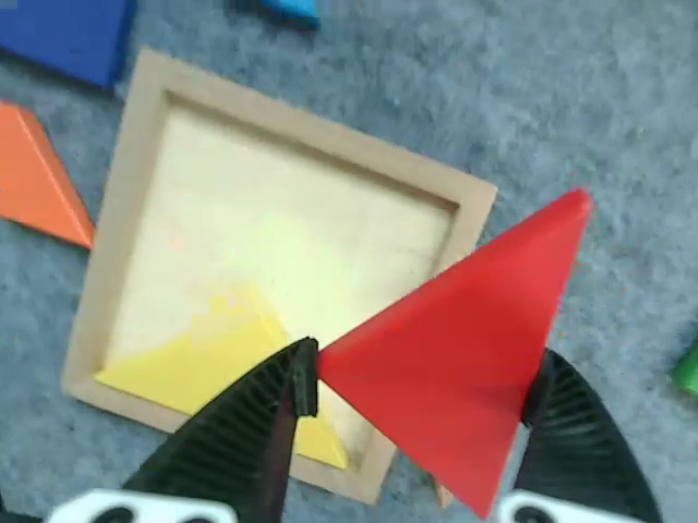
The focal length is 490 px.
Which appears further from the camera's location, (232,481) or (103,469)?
(103,469)

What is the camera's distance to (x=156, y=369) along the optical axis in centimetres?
17.4

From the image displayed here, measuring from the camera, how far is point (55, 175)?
162 millimetres

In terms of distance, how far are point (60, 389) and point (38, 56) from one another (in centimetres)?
11.9

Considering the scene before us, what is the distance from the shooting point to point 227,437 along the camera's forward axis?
8.9 centimetres

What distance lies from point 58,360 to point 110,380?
0.027 metres

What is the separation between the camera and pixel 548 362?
0.113 m

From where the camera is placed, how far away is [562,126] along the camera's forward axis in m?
0.163

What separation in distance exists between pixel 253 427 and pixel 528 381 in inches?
2.43

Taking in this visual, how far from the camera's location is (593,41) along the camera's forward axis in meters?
0.158

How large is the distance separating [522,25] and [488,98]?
0.080ft

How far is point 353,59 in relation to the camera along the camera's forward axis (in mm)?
161

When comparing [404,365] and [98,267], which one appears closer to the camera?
[404,365]

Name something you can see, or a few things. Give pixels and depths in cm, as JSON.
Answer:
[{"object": "red triangle", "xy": [464, 343], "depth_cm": 10.9}, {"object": "tray", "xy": [121, 208], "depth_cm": 16.4}]

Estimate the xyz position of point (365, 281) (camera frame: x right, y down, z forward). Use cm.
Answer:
(0.2, 0.7, 17.2)

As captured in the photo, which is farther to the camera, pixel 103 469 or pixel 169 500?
pixel 103 469

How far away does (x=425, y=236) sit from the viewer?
0.167m

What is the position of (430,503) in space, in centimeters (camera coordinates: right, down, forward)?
(2.6, 9.2, 18.8)
